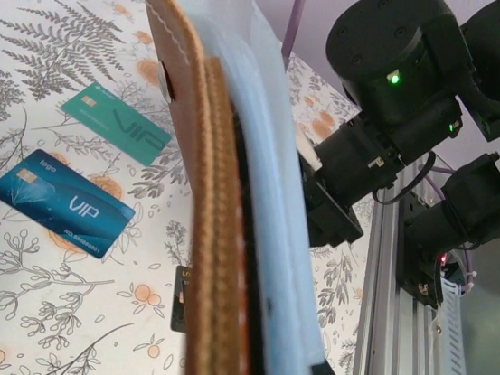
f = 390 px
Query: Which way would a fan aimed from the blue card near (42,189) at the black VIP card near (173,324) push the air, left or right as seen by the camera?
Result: right
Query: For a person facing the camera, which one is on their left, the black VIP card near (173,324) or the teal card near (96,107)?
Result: the black VIP card
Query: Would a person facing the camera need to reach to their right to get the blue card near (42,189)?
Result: yes
